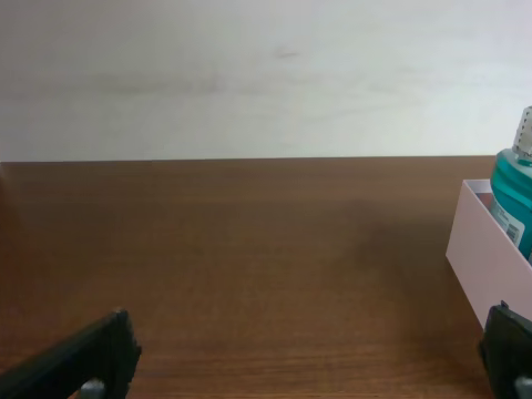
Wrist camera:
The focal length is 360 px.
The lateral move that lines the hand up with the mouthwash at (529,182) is 6 inches to the right.
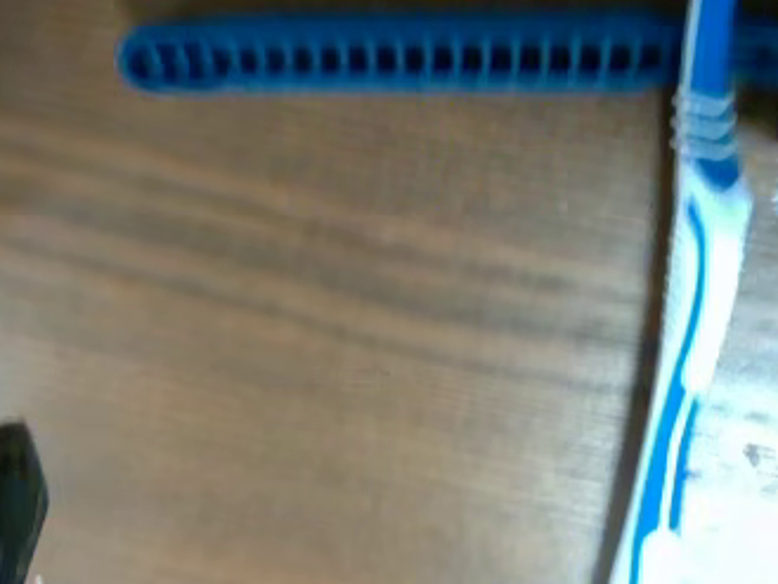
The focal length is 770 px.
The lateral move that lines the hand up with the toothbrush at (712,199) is 2 inches to the right.
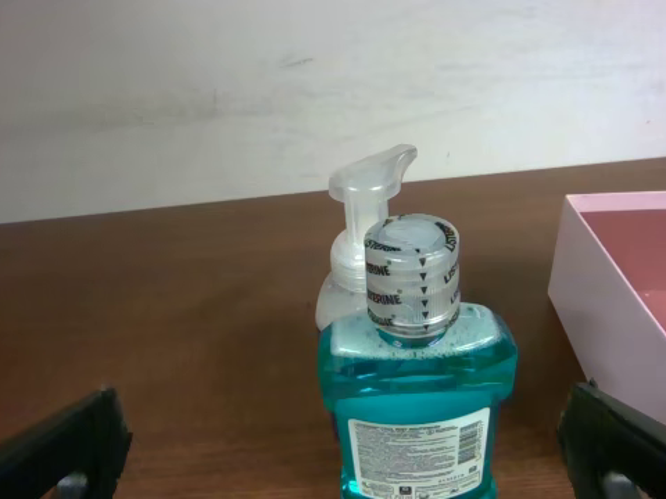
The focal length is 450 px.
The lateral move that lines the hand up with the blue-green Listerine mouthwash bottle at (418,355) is 1 inch to the right.
